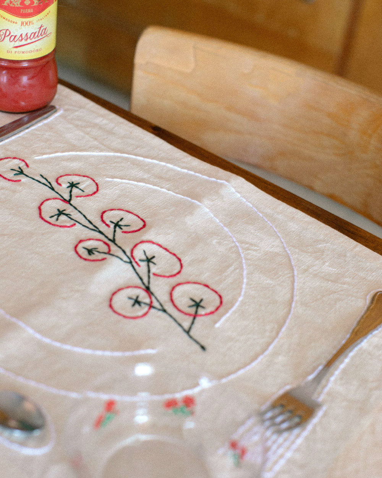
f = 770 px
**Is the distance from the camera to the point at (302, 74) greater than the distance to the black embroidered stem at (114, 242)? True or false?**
True

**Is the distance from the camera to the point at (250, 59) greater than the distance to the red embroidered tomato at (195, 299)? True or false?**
True

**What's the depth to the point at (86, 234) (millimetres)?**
531 millimetres

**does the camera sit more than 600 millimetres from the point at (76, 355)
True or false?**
False

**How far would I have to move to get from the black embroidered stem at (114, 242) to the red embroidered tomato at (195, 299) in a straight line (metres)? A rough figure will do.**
0.07 metres

